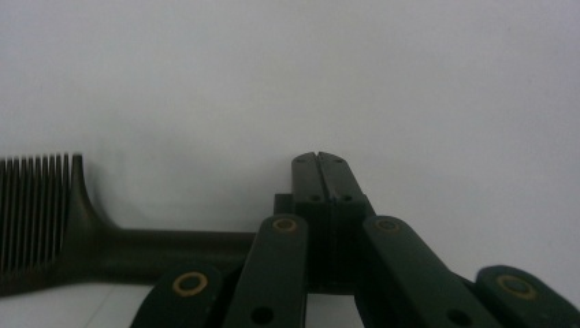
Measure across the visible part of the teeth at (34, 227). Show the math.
True size ~ 3.5 cm
Opposite edges: (34, 157), (34, 268)
Apparent size = 268 - 157 = 111 px
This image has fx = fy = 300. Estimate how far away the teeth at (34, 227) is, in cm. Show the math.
Depth = focal length * true size / apparent size = 300 * 3.5 / 111 = 9.5 cm
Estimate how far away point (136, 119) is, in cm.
11.5
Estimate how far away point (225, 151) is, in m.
0.11
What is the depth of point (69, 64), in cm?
11.7
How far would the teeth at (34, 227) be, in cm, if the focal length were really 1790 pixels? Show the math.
Depth = focal length * true size / apparent size = 1790 * 3.5 / 111 = 56.4 cm
